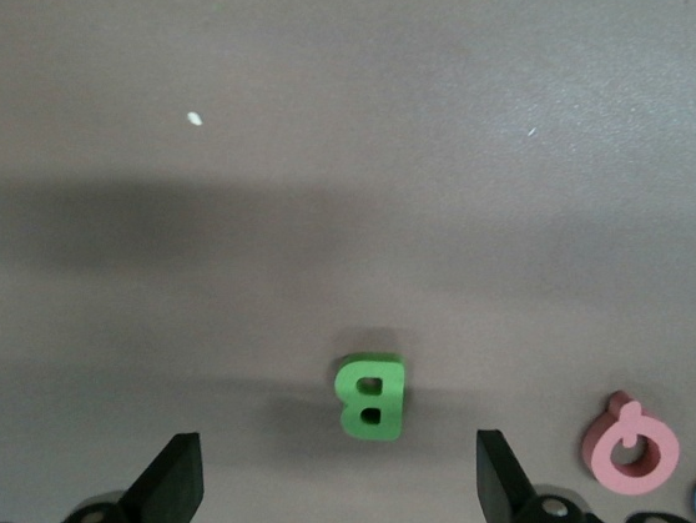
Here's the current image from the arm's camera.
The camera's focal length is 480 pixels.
The pink letter sits 7 in from the camera.
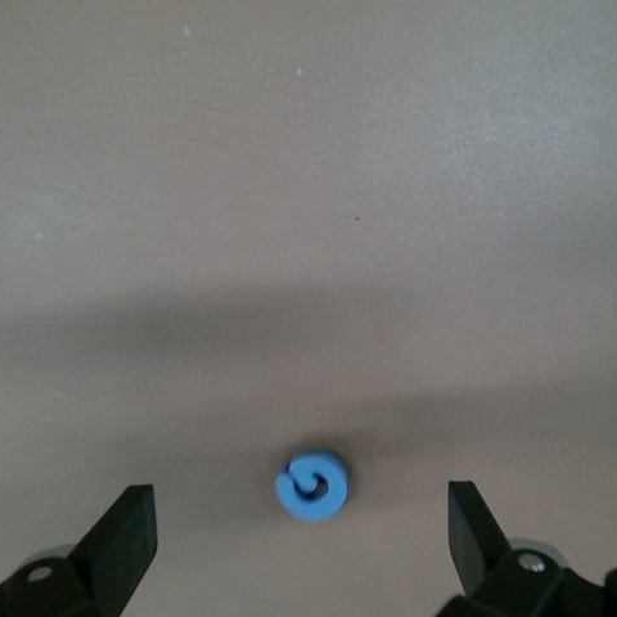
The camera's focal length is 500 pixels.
The small blue letter sits 9 in from the camera.
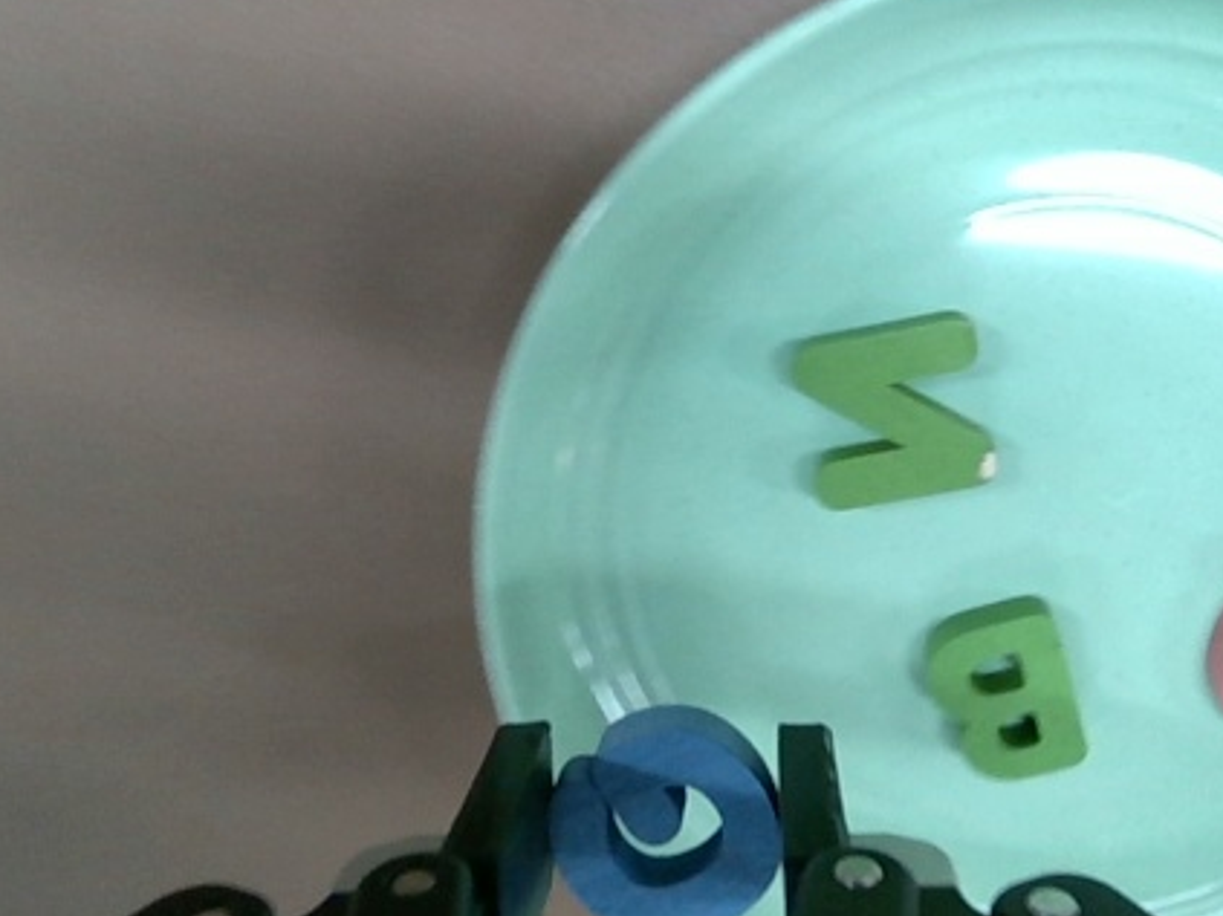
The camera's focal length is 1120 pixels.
The green plate sits 8 in from the camera.
